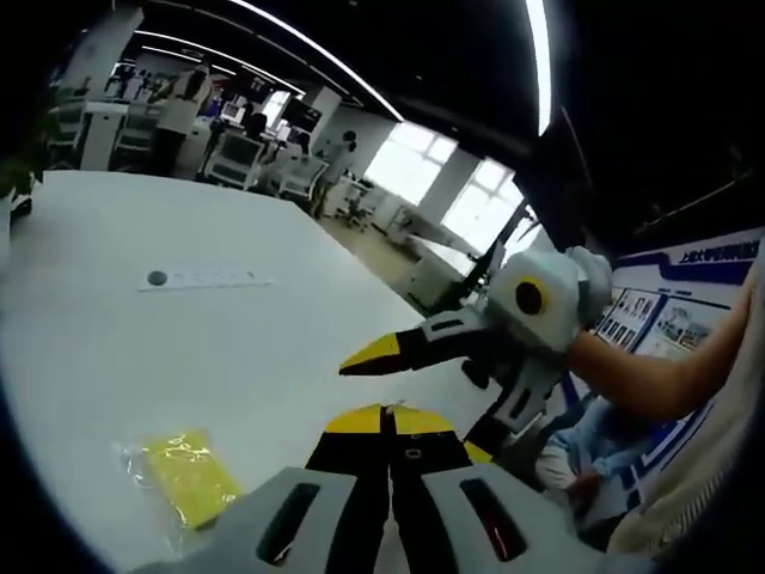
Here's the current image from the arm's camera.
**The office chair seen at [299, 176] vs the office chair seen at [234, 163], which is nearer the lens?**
The office chair seen at [234, 163].

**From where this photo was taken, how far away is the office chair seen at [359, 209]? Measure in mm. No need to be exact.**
Approx. 4610 mm.

